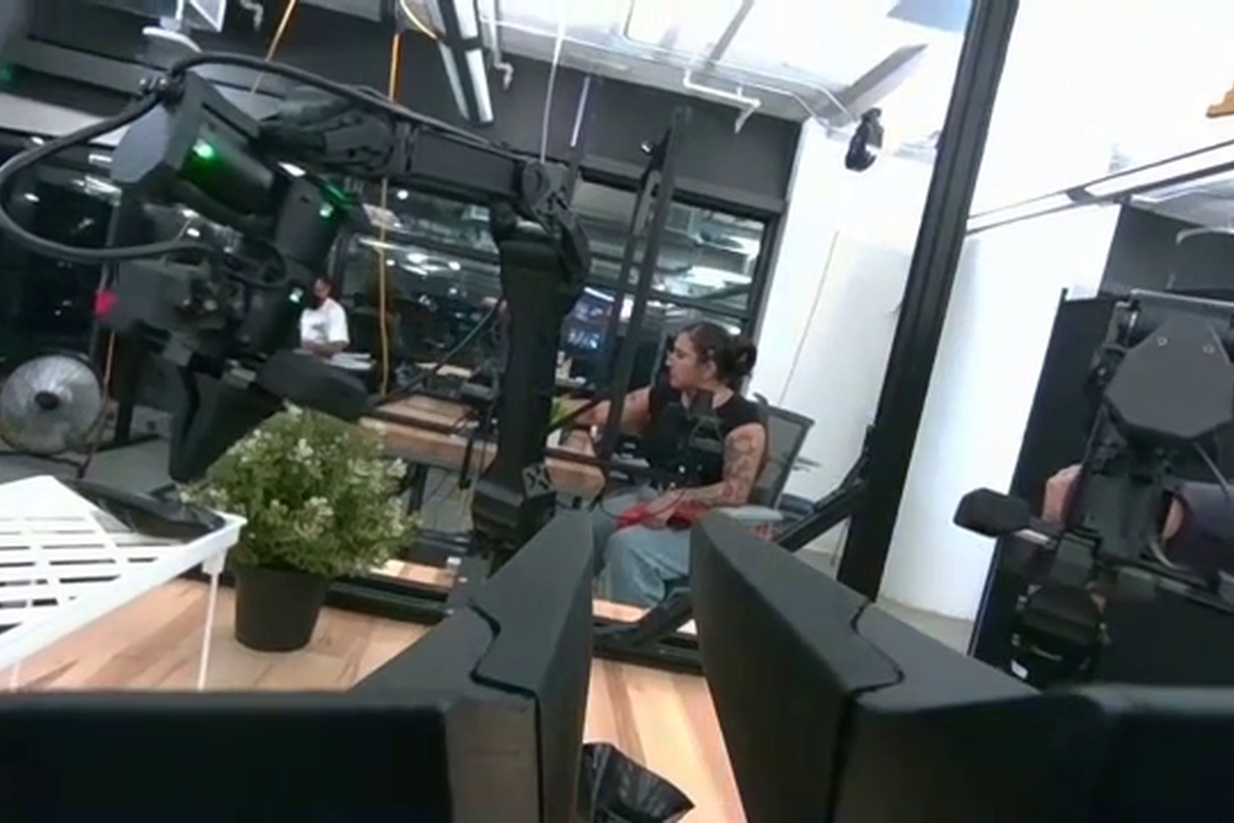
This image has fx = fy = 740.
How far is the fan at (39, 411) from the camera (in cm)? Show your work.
True size ≈ 47.8 cm
Endpoints: (32, 456), (50, 355)
Size in pixels = √((50 − 32)² + (456 − 355)²) = 103 px
Distance from the camera = focal length × true size / size in pixels = 740 × 47.8 / 103 = 343.4 cm
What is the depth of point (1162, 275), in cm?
316.0
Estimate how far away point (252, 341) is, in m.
0.461
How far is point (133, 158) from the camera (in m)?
0.409
